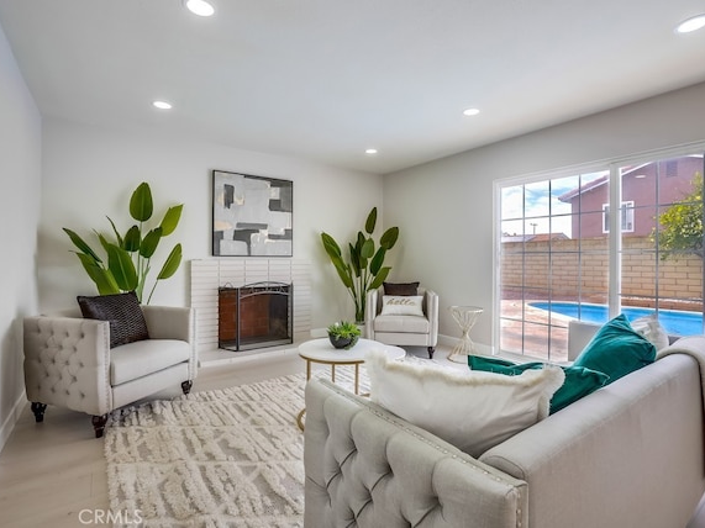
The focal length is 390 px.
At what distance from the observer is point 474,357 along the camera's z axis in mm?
1295

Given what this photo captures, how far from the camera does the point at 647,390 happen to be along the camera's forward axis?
1163 millimetres

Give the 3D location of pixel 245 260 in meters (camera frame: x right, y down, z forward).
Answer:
(-1.28, -0.04, 4.66)

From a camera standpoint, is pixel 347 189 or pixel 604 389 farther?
pixel 347 189

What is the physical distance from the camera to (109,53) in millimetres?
2534

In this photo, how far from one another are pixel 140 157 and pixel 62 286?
1471 millimetres

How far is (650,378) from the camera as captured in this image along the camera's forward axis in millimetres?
1244

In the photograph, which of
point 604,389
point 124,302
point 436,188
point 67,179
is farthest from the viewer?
point 436,188

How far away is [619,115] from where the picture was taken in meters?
3.25

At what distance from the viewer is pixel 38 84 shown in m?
3.00

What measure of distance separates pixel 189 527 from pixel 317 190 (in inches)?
166

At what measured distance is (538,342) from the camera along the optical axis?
3.96 meters

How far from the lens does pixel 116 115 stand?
11.8 ft

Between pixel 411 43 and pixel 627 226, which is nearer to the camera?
pixel 411 43

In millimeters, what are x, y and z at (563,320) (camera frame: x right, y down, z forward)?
(2085, 554, 3756)

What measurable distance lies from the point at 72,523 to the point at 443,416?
5.65 feet

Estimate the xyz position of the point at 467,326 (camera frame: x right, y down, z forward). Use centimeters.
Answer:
(130, 70, 434)

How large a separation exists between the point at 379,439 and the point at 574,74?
2.89 metres

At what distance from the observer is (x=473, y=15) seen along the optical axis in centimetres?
205

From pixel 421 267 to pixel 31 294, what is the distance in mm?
4093

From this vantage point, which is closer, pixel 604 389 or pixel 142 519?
pixel 604 389

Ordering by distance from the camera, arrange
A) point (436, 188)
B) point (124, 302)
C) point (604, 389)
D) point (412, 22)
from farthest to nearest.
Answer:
point (436, 188)
point (124, 302)
point (412, 22)
point (604, 389)

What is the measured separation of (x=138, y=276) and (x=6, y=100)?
73.4 inches
